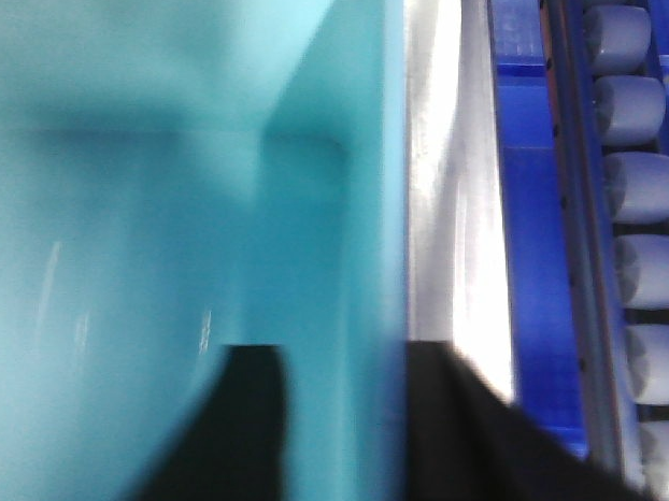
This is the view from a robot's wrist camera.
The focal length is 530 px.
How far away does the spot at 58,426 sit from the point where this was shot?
208 mm, roughly.
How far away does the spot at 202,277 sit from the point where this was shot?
214 mm, roughly.
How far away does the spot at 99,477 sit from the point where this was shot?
211 mm, roughly.
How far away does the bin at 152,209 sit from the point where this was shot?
220 mm, roughly.
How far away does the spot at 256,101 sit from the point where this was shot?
220 mm, roughly.
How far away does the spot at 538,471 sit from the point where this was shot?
70 mm, roughly.
